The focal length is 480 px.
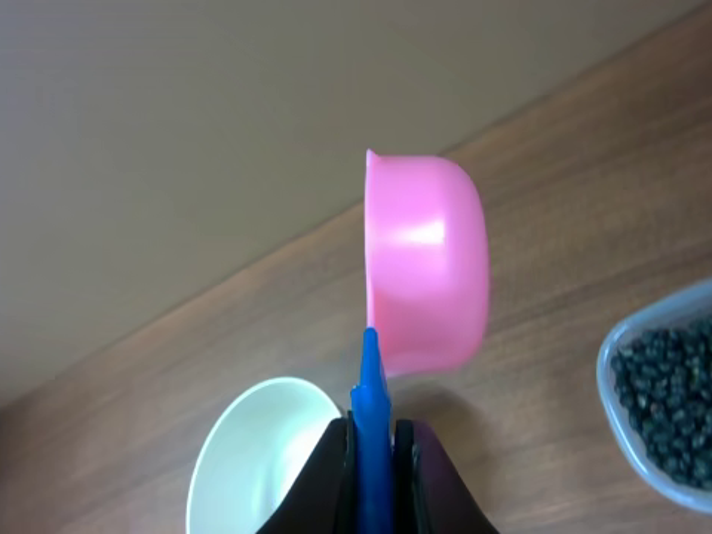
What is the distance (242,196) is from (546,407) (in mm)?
399

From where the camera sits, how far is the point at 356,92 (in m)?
0.481

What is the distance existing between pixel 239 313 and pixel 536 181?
403 millimetres

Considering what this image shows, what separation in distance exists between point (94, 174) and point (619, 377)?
1.733 feet

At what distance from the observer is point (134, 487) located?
0.614 m

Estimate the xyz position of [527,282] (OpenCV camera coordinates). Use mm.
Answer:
(155, 14, 424)

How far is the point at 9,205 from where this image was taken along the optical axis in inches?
21.53

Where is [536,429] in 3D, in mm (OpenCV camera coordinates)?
(141, 127, 367)

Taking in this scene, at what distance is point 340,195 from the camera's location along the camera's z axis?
0.590 m

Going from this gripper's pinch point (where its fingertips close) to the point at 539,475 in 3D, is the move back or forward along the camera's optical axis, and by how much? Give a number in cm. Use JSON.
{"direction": "forward", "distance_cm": 25.7}

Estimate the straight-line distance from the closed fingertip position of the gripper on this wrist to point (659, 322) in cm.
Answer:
26.9

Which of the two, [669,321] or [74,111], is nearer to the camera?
[669,321]

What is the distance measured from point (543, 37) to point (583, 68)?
65mm

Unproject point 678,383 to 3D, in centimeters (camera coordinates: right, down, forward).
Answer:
(18.9, 6.8, 26.9)

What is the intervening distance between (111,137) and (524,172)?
1.361ft

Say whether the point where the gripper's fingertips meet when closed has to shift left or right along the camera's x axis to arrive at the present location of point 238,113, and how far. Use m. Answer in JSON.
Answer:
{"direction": "left", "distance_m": 0.122}

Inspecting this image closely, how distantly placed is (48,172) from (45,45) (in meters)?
0.149

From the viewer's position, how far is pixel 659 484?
24.9 cm

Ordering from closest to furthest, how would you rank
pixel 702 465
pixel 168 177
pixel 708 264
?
pixel 702 465 → pixel 708 264 → pixel 168 177

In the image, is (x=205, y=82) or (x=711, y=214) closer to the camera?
(x=711, y=214)

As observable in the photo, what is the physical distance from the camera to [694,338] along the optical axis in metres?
0.283

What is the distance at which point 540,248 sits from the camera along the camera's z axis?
1.414 feet

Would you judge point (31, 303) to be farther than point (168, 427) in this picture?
Yes

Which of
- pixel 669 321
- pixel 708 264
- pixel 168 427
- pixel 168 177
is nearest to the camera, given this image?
pixel 669 321

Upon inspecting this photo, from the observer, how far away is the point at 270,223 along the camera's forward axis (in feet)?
2.027

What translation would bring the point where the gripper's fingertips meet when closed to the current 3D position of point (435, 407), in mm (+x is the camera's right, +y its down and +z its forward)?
(66, 90, 330)

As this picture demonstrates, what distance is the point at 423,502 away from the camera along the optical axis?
0.206 ft
